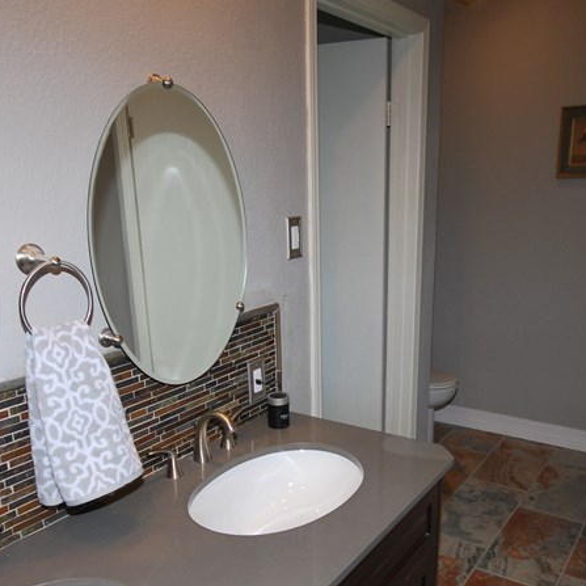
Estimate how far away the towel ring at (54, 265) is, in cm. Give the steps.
Edges: (18, 247), (121, 345)
Real size ~ 26.0 cm
Apparent size = sqrt((121 - 18)**2 + (345 - 247)**2) = 142 px
Focal length ~ 590 px
Distance = focal length * real size / apparent size = 590 * 26.0 / 142 = 108.0 cm
